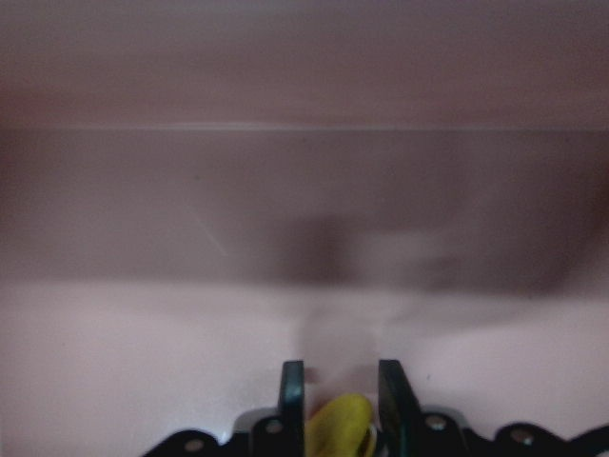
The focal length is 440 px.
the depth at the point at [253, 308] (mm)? Close to 164 mm.
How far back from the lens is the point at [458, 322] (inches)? I'd estimate 6.1 in.
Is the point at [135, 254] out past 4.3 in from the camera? yes
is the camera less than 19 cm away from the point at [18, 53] yes
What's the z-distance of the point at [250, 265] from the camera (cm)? About 16.2 cm from the camera.
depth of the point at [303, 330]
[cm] That's 16.3 cm.
